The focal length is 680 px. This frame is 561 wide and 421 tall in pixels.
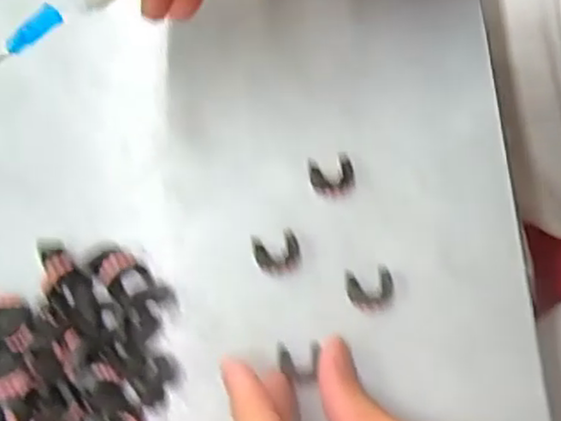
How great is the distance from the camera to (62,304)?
0.243 metres

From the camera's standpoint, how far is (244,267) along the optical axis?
0.811 ft

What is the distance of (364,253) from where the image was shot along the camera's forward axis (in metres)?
0.246

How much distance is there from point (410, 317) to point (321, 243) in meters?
0.041

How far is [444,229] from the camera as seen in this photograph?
9.70 inches

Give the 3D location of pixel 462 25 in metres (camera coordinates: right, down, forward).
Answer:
(0.066, -0.067, 0.251)

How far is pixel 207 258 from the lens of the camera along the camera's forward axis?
0.249 metres

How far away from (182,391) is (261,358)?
0.030 metres

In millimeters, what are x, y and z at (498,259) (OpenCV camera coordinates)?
(77, 17, 246)

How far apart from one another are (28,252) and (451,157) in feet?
0.522

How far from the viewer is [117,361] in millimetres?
233

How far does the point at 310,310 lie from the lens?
0.242 meters

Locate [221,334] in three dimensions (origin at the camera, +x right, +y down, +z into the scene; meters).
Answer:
(-0.021, 0.044, 0.243)

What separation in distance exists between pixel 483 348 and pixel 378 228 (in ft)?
0.179

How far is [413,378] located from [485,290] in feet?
0.133

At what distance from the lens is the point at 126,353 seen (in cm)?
23.5

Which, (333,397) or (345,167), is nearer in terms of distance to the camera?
(333,397)

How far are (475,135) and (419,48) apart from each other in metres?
0.038

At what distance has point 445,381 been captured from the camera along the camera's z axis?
0.236m
